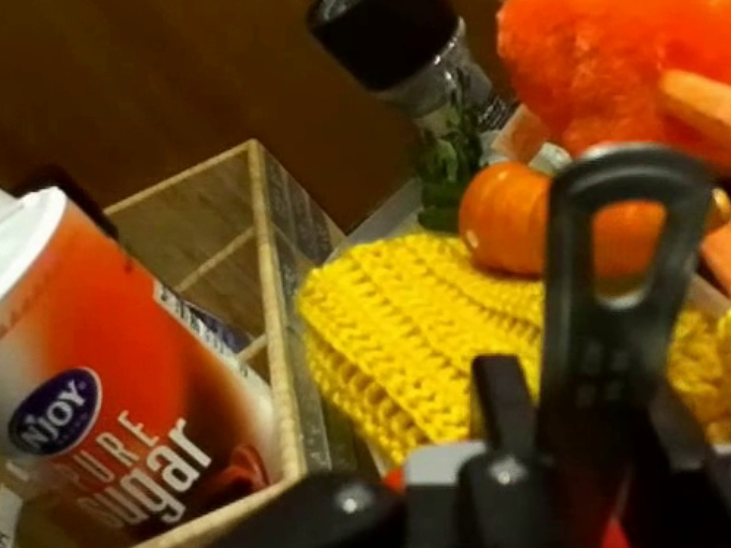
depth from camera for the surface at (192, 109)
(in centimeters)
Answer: roughly 58.6 centimeters
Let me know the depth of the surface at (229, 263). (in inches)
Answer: roughly 19.8 inches
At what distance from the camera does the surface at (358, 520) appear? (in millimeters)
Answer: roughly 115 millimeters
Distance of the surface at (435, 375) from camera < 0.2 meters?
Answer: nope
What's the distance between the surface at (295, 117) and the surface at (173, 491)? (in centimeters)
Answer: roughly 29.6 centimeters
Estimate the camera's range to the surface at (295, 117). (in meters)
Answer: roughly 0.596 meters
